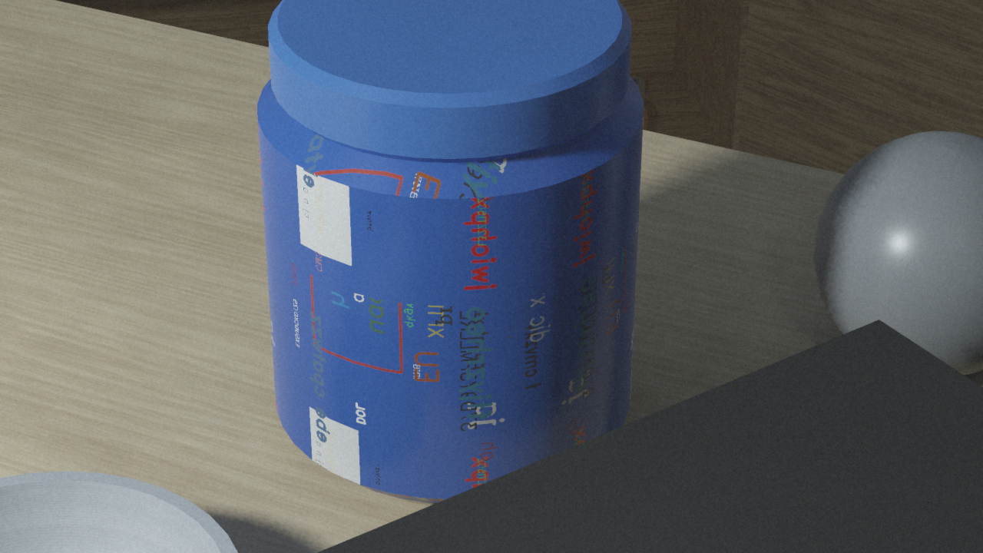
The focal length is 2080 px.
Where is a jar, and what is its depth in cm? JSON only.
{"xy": [449, 233], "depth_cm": 40.4}
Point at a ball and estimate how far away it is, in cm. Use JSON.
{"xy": [909, 245], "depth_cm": 45.4}
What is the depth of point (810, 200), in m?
0.56
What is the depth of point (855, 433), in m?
0.40
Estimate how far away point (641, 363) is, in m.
0.49
